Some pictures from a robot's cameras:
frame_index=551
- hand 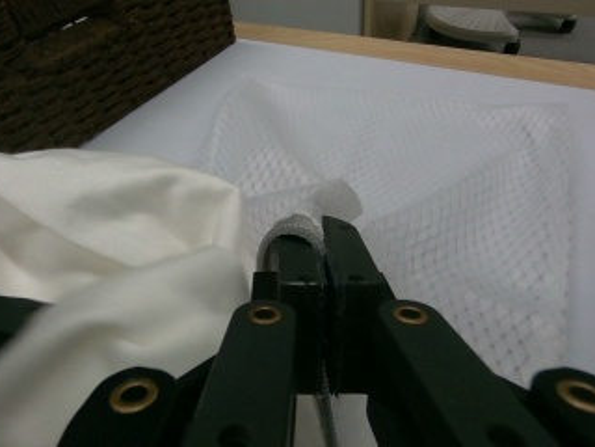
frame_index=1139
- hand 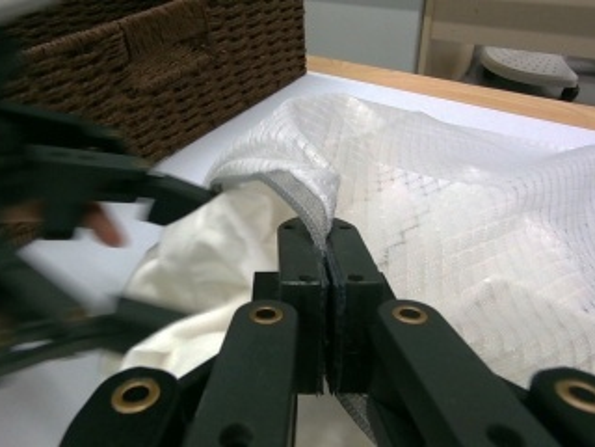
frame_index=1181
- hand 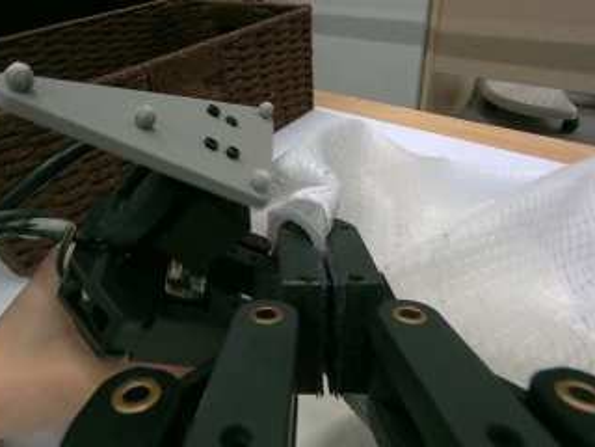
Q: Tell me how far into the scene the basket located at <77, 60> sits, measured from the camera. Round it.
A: Its depth is about 0.49 meters.
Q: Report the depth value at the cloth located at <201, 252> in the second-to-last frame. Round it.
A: Around 0.14 meters.
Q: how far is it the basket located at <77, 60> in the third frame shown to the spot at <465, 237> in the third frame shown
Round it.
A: My estimate is 0.50 meters.
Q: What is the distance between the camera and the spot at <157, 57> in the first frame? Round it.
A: Roughly 0.36 meters from the viewpoint.
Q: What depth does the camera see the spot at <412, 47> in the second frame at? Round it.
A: 1.36 meters from the camera.
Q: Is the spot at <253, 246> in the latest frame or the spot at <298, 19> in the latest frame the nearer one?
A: The spot at <253, 246> in the latest frame is closer to the camera.
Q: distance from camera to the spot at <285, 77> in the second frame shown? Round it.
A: Close to 0.45 meters.
